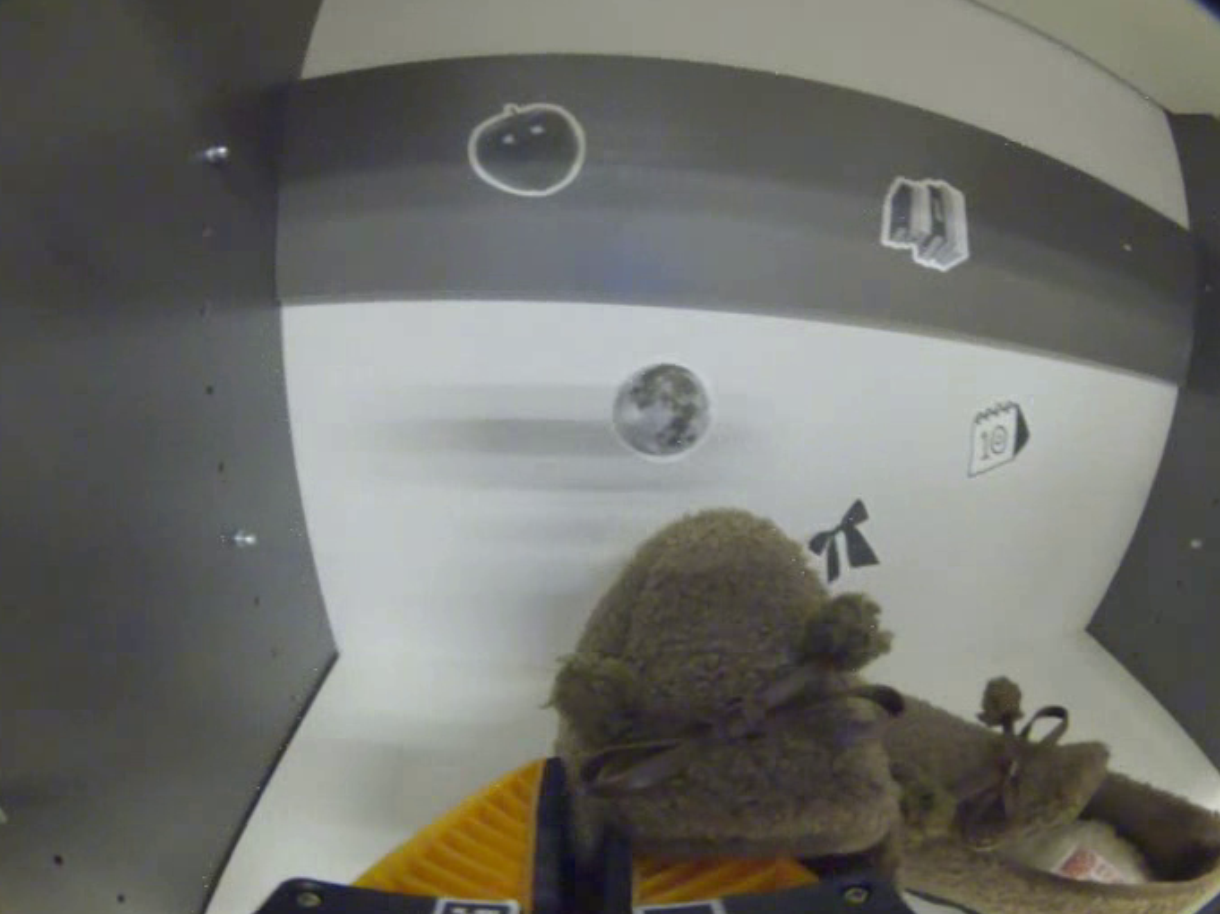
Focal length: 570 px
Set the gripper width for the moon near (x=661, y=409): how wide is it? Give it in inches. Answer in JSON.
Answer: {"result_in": 1.6}
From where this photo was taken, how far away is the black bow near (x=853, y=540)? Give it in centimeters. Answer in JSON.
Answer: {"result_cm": 25.2}
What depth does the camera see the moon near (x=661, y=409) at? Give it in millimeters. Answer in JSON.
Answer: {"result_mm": 229}
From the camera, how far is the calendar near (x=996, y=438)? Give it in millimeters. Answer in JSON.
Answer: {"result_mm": 226}
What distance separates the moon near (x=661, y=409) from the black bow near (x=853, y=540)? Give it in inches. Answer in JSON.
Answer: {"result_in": 4.8}
